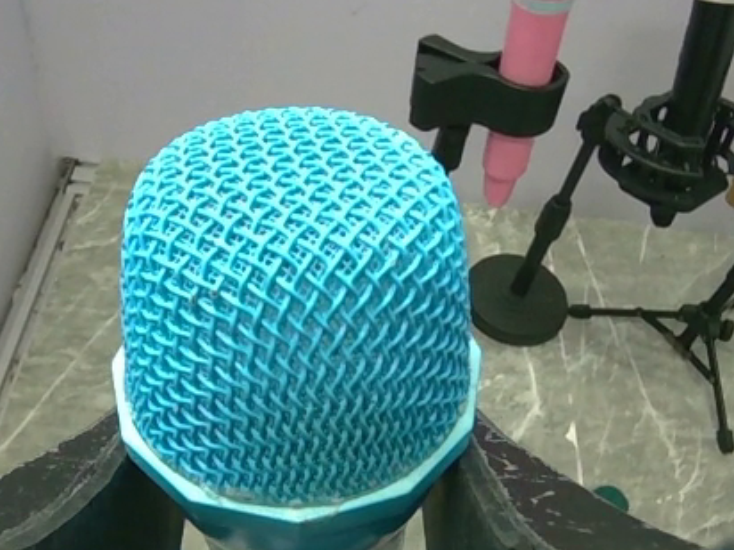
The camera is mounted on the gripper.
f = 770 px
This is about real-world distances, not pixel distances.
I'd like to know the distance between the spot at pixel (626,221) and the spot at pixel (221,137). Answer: 86.8 cm.
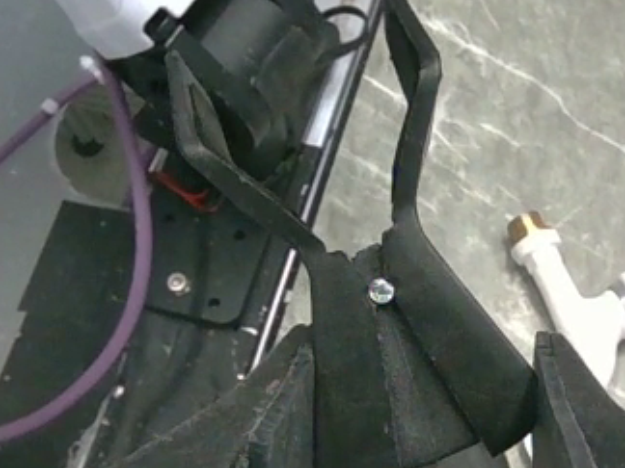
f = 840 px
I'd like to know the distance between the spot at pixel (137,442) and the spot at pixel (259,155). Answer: 15.7 cm.
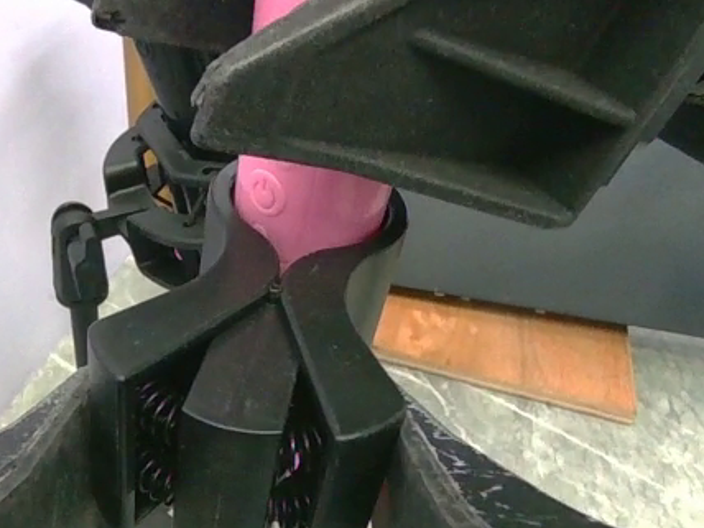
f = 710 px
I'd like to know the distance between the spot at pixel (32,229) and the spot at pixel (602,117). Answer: 46.8 cm.
